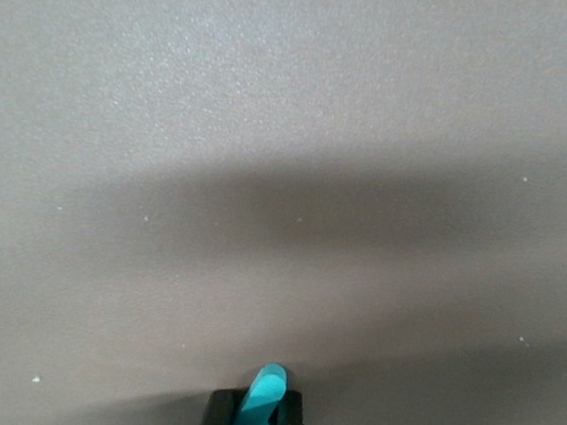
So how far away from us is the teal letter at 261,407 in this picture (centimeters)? The camera is 14.7cm from the teal letter at 261,407.
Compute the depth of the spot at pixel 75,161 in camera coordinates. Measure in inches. Looks like 5.6in.
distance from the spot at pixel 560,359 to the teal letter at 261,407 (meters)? Straight line: 0.098m.
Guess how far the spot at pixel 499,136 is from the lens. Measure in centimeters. Around 14.1cm.
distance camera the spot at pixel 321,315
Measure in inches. Roughly 5.9in.
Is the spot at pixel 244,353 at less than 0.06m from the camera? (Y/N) N
